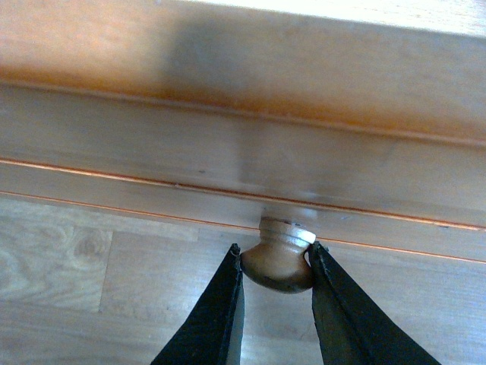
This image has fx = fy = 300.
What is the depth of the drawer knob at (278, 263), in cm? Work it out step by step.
True size: about 2.0 cm
Endpoints: (271, 289), (291, 223)
Size in pixels = sqrt((291 - 271)^2 + (289 - 223)^2) = 69 px
Distance = focal length * true size / size in pixels = 300 * 2.0 / 69 = 8.7 cm
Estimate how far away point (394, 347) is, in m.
0.06
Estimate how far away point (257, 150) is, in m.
0.06
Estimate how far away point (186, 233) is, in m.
0.45
